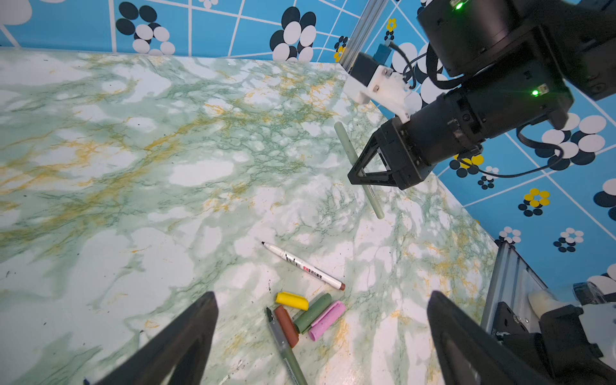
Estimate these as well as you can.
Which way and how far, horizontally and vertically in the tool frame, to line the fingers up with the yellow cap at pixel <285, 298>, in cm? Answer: Left: 4.1 centimetres / down: 15.3 centimetres.
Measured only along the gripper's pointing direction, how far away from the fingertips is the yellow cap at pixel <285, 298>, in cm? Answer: 11.2 centimetres.
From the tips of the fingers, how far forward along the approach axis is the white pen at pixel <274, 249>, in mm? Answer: 159 millimetres.
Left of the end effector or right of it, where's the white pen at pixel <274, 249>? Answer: Left.
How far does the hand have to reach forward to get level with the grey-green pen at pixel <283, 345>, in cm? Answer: 7.5 centimetres.
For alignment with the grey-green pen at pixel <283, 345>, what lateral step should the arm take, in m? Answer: Left: 0.040 metres.
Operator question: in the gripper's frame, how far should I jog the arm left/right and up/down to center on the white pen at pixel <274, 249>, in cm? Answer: Left: 6.0 centimetres / down: 12.3 centimetres.
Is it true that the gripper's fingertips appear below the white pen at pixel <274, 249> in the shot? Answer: Yes.
